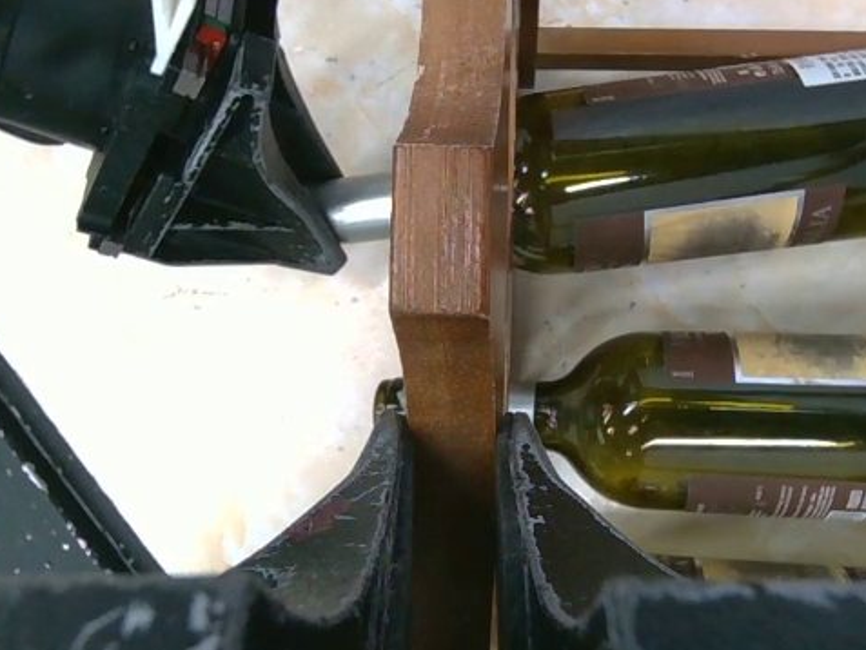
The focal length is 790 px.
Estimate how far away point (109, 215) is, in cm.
25.9
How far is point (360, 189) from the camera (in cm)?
31.6
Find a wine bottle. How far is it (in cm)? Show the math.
Position in the image: (770, 155)
Opposite edges: (761, 63), (783, 245)
Apparent size = √((783 − 761)² + (245 − 63)²) = 183 px
Actual size ≈ 6.9 cm
Distance from the camera = focal length × actual size ÷ apparent size = 790 × 6.9 ÷ 183 = 29.8 cm
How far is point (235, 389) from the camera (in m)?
0.382
